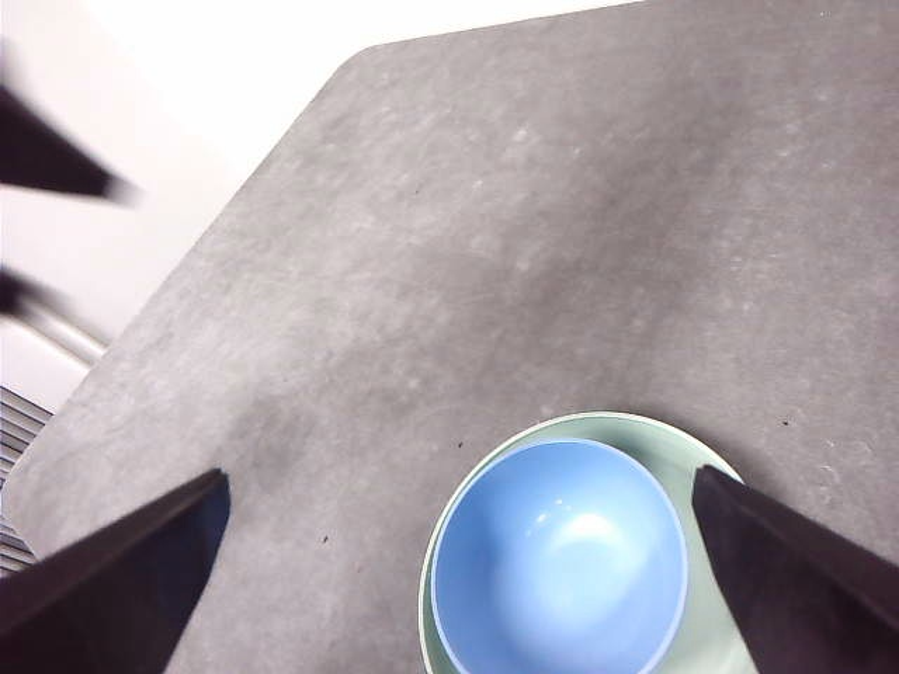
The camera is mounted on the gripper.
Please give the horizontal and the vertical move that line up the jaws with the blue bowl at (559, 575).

right by 58 millimeters, down by 195 millimeters

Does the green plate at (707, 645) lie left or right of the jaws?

right

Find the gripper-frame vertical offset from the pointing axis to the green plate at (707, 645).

down by 189 millimeters

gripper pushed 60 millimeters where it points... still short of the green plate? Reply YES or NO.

YES

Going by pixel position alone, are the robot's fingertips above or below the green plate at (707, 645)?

above

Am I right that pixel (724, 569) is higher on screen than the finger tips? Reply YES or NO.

NO

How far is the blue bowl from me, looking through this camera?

approx. 373 millimeters

